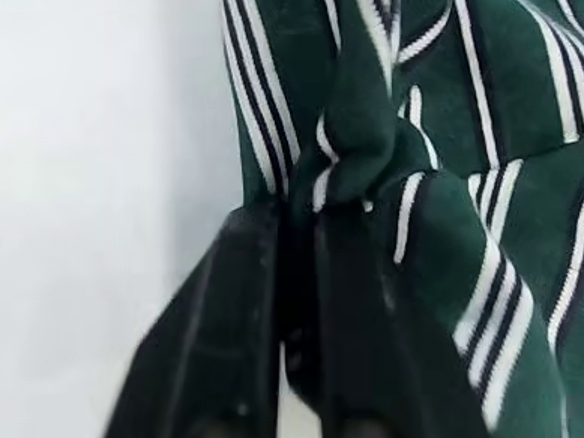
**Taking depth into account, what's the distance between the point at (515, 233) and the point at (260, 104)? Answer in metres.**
0.064

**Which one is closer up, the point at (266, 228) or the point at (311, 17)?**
point at (266, 228)

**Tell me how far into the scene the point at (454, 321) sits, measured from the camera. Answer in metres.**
0.082

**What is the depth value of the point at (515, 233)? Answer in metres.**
0.103

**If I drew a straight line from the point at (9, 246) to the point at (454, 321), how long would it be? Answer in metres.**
0.094

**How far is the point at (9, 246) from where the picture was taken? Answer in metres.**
0.101

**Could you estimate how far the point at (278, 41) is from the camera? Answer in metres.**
0.102

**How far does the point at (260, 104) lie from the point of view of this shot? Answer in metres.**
0.102

